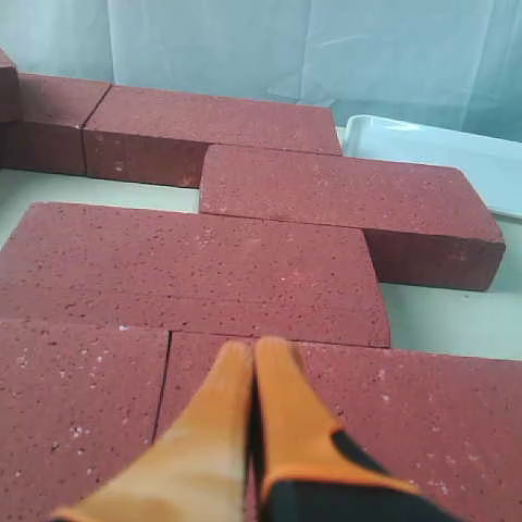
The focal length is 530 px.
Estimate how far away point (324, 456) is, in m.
0.074
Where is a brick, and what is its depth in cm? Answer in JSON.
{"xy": [433, 234], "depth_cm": 40.0}
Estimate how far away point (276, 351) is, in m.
0.109
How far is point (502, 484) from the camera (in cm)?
24.0
